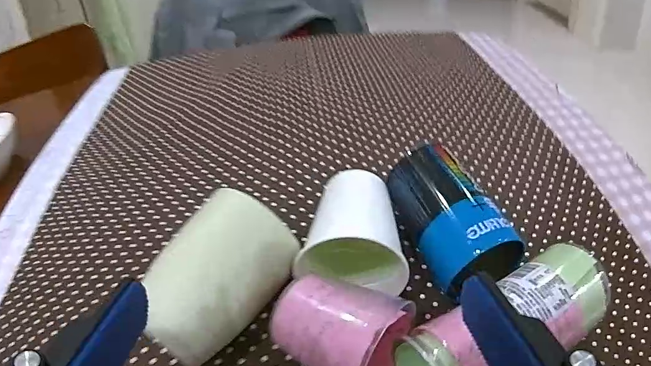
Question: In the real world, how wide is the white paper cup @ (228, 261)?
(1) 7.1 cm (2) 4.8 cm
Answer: (1)

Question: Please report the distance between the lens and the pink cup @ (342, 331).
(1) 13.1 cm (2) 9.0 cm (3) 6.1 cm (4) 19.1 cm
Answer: (4)

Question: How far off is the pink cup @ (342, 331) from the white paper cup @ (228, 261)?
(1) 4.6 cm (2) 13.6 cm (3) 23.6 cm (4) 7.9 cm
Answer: (4)

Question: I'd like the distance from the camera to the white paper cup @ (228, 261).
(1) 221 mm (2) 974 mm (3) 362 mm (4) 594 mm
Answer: (1)

